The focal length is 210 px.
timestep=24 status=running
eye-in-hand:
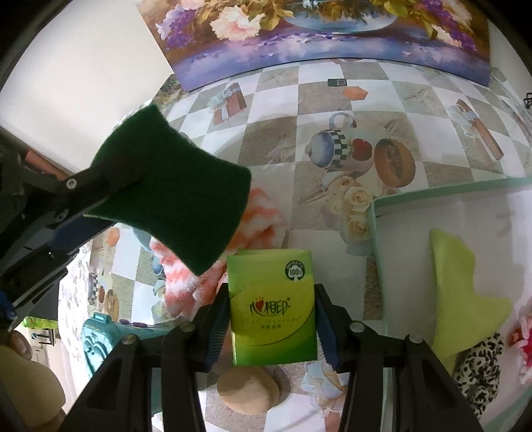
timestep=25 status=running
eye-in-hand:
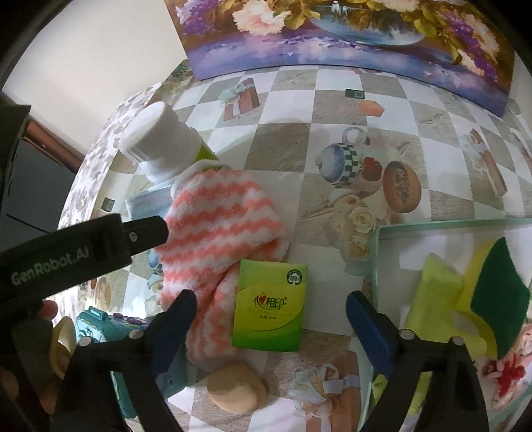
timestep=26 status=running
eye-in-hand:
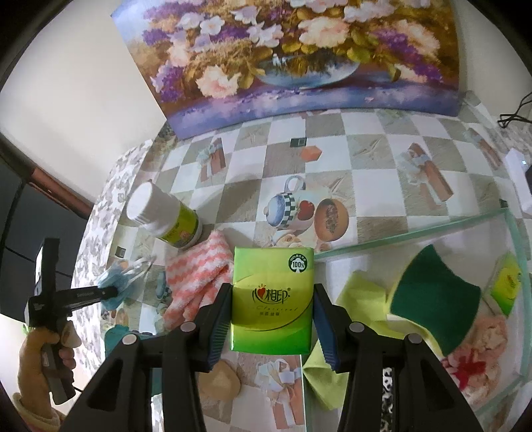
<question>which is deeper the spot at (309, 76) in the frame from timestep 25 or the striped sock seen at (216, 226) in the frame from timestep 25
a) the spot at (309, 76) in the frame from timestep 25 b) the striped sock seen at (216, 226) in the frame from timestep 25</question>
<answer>a</answer>
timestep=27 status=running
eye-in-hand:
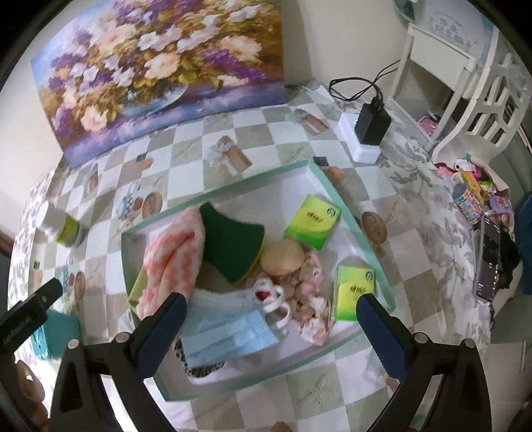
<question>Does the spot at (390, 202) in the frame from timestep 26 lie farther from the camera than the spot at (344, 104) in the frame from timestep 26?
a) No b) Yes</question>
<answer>a</answer>
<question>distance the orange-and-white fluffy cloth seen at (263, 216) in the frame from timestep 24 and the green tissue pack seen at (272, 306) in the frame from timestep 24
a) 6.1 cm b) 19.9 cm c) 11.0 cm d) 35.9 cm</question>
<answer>a</answer>
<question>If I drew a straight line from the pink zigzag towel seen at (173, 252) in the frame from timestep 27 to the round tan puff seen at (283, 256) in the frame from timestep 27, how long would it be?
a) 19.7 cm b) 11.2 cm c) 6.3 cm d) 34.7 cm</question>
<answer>b</answer>
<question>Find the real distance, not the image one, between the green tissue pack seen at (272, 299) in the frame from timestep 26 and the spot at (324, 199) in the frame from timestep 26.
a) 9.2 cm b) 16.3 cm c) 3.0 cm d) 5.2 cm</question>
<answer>b</answer>
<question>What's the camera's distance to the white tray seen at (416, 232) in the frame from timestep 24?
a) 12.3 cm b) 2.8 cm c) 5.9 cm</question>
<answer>a</answer>
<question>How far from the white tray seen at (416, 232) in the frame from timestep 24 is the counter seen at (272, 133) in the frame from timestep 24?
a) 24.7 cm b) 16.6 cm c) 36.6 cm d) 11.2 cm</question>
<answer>b</answer>
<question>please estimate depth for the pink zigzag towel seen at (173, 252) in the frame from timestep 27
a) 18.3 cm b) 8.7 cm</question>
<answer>a</answer>
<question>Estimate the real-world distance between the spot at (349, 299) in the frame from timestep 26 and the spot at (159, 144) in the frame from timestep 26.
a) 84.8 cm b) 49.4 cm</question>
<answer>b</answer>
